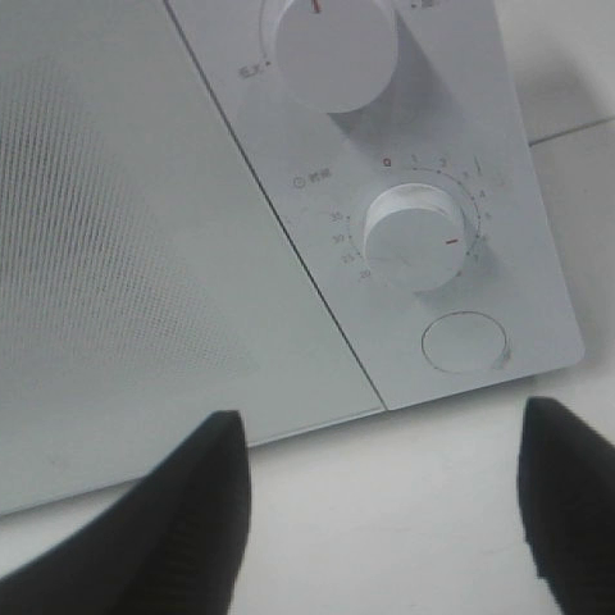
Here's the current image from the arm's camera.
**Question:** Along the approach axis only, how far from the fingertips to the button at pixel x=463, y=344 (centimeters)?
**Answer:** 13.7 cm from the fingertips.

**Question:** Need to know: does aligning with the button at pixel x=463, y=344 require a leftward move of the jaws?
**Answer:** No

